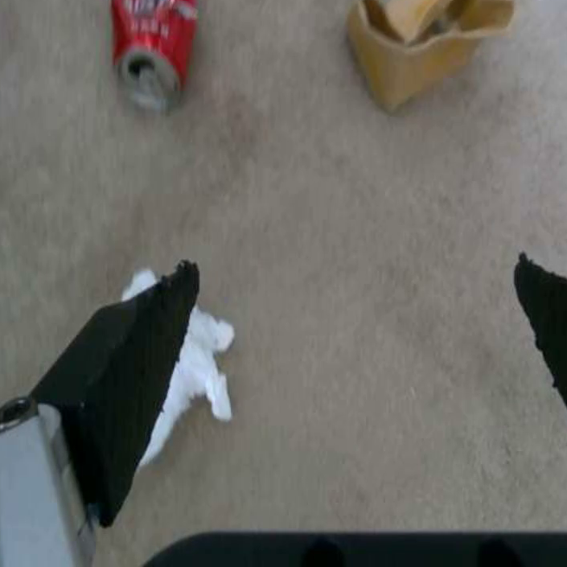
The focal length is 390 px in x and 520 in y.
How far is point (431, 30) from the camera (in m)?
0.399
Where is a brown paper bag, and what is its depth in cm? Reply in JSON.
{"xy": [424, 44], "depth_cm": 35.3}
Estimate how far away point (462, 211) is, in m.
0.393
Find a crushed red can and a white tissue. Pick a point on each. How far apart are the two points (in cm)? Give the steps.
Crushed red can: at (152, 37), depth ≈ 32.7 cm
White tissue: at (198, 366), depth ≈ 28.8 cm
Gap in the image plane ≈ 20.6 cm
Depth gap = 32.7 - 28.8 = 3.9 cm
Straight-line distance = √(gap in the image plane² + depth gap²) = √(20.6² + 3.9²) = 21.0 cm
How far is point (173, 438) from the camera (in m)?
0.290
